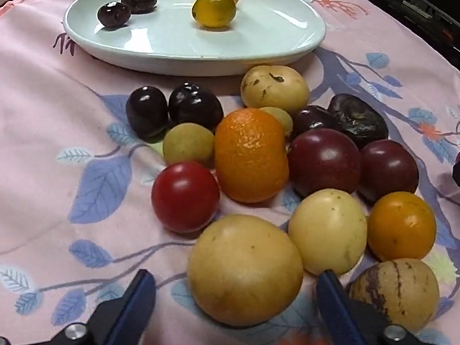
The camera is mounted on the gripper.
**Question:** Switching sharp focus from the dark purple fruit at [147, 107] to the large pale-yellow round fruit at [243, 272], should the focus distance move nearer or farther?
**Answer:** nearer

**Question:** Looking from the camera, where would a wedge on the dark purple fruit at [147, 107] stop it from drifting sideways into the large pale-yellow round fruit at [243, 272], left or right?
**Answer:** right

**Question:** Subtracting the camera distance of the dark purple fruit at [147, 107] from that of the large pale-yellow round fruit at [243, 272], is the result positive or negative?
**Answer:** negative

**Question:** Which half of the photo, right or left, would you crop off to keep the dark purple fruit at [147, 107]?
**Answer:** right

